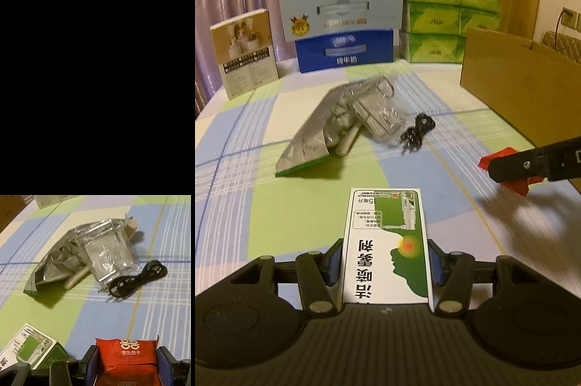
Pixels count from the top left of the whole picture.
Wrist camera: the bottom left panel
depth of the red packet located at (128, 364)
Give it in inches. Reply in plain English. In this image, the depth of the red packet located at (128, 364) is roughly 4.9 inches.
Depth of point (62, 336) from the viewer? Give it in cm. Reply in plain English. In this image, the depth of point (62, 336) is roughly 26.0 centimetres.
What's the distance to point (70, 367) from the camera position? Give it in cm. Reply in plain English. From where the picture was taken, point (70, 367) is about 10.1 centimetres away.
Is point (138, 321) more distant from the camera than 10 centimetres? Yes
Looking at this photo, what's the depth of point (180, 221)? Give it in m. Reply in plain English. The range from the camera to point (180, 221) is 0.348 metres.
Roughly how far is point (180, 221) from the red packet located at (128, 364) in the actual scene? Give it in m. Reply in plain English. Taking depth into account, point (180, 221) and the red packet located at (128, 364) are 0.305 metres apart.
